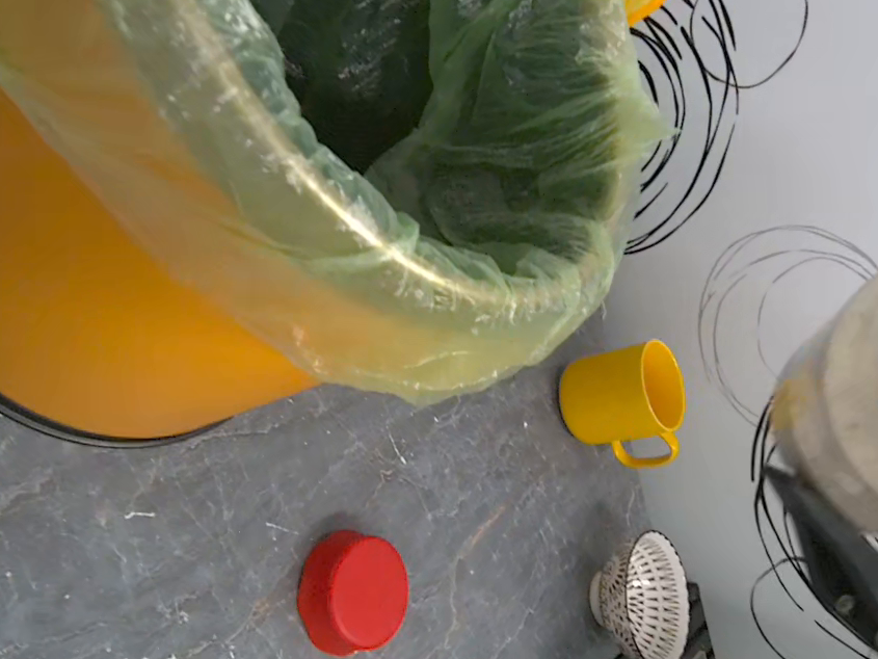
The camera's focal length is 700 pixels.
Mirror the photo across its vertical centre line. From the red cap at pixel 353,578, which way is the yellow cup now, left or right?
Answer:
Left.
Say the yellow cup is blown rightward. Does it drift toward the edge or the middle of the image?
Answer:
The edge.
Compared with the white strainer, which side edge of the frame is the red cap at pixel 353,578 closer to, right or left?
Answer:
Left.
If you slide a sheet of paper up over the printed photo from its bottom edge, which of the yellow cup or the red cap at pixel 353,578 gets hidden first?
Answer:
The red cap.
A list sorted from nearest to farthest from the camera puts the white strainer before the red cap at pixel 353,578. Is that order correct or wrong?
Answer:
Wrong.
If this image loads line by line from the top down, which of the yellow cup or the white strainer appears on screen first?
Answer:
The yellow cup.
